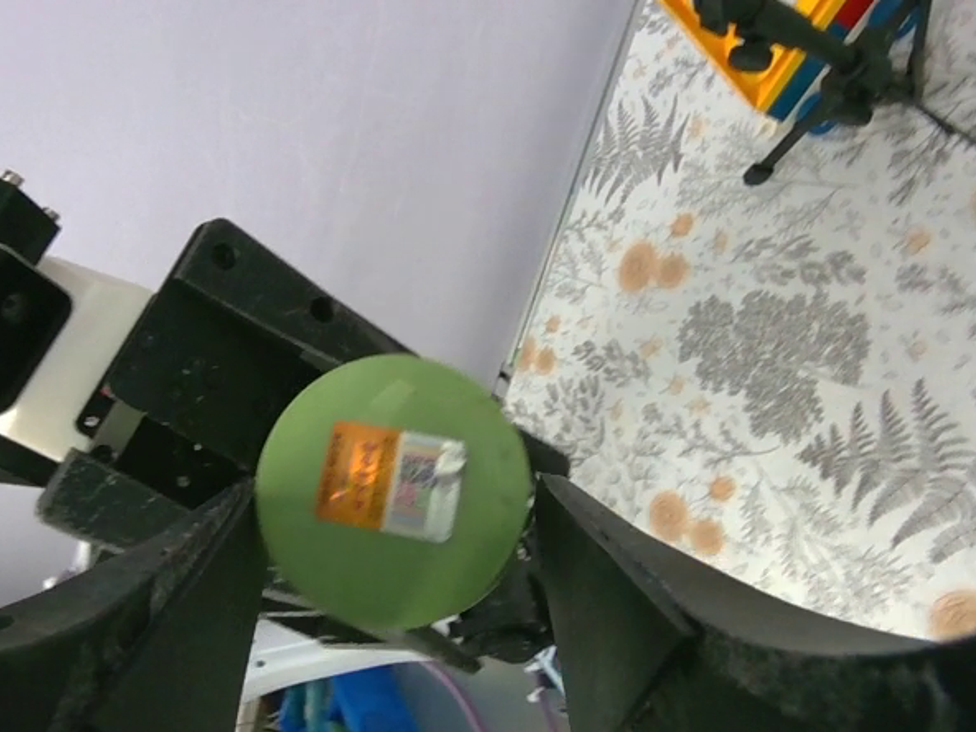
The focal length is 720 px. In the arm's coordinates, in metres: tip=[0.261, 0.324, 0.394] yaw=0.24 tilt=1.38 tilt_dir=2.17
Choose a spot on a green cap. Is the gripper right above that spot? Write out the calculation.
Green cap: at (393, 487)
Going straight down, the gripper lands: right of the picture
Gap right in the picture ≈ 0.019 m, ignoring height (the point only appears left of the landing spot because of the viewpoint)
Gap up in the picture ≈ -0.003 m
Picture right, in the arm's axes = (cos(yaw), sin(yaw)) = (cos(0.24), sin(0.24)) = (0.971, 0.238)
Picture up, in the arm's axes = (-sin(yaw), cos(yaw)) = (-0.238, 0.971)
Move = gap right × picture right + gap up × picture up = 0.019 × (0.971, 0.238) + (-0.003) × (-0.238, 0.971) = (0.019, 0.002) m
Goal = tip + move = (0.261, 0.324) + (0.019, 0.002) = (0.280, 0.326) m
Distance to move = √(0.019² + 0.002²) = 0.019 m
Lined up (within 0.02 m)? 0.019 < 0.02, so yes
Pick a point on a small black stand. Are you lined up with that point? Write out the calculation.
Small black stand: at (854, 91)
Going straight down, the gripper lands: right of the picture
Gap right in the picture ≈ -0.049 m
Gap up in the picture ≈ 0.266 m
Picture right, in the arm's axes = (cos(yaw), sin(yaw)) = (cos(0.24), sin(0.24)) = (0.971, 0.238)
Picture up, in the arm's axes = (-sin(yaw), cos(yaw)) = (-0.238, 0.971)
Move = gap right × picture right + gap up × picture up = -0.049 × (0.971, 0.238) + 0.266 × (-0.238, 0.971) = (-0.111, 0.247) m
Goal = tip + move = (0.261, 0.324) + (-0.111, 0.247) = (0.150, 0.571) m
Distance to move = √((-0.111)² + 0.247²) = 0.271 m
Lined up (within 0.02 m)? 0.271 ≥ 0.02, so no
